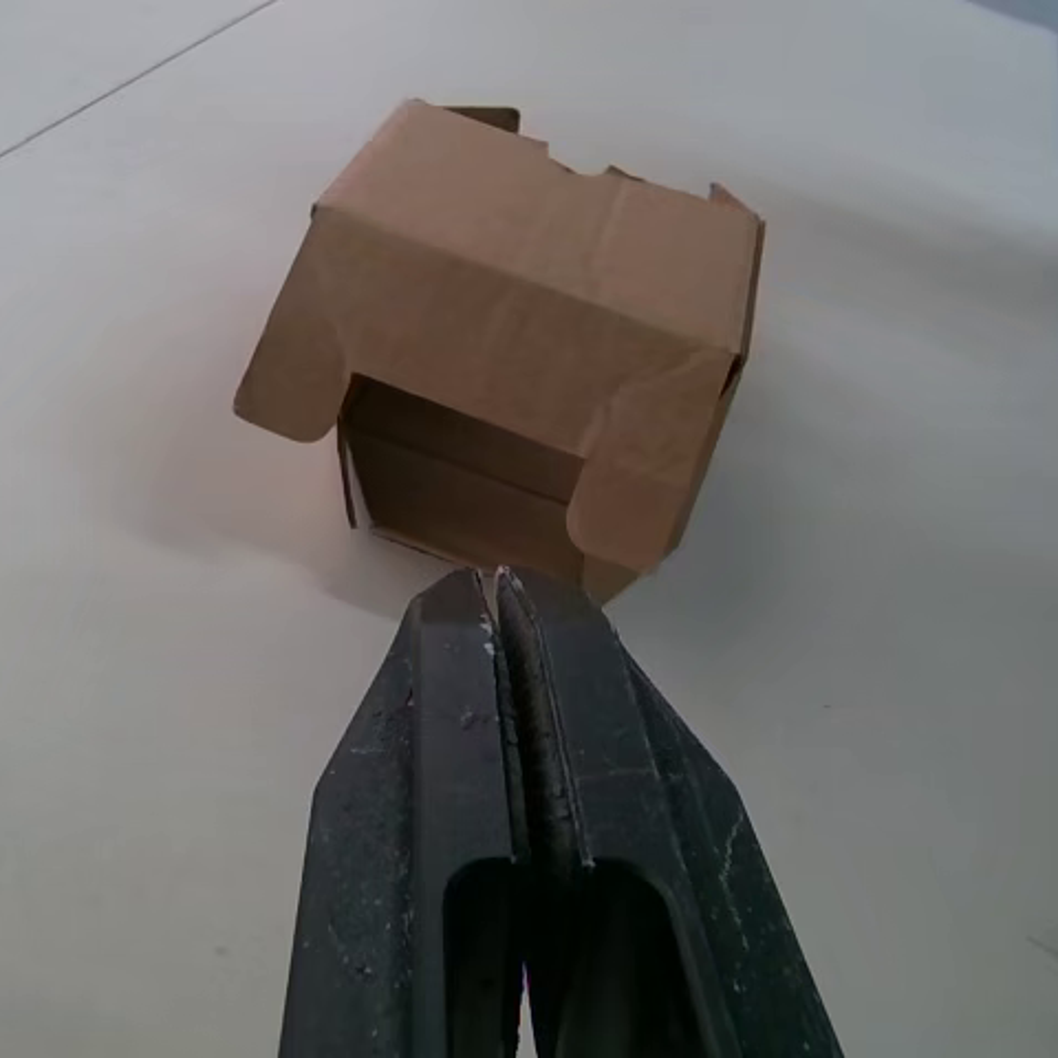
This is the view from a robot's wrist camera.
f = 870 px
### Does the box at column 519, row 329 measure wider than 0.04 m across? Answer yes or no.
Yes

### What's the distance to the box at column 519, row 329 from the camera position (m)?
0.181 m from the camera.

